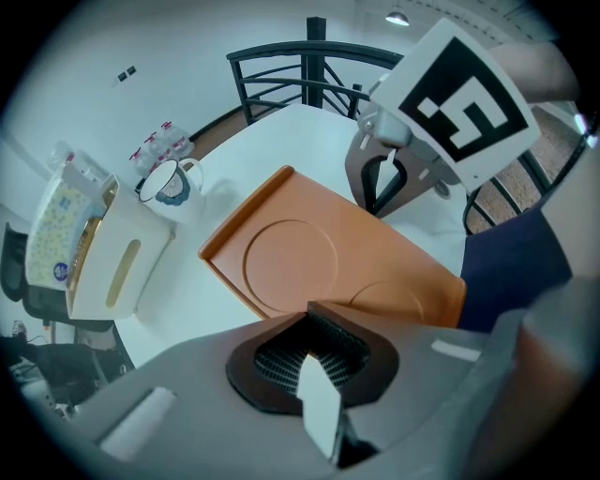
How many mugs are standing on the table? One mug
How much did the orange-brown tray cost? Can't tell from the photo
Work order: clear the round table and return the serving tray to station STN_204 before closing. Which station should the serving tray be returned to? STN_204
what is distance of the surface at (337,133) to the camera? 28 centimeters.
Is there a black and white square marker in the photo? Yes, there is a black and white marker at the upper right.
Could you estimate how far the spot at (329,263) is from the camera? 11 centimeters.
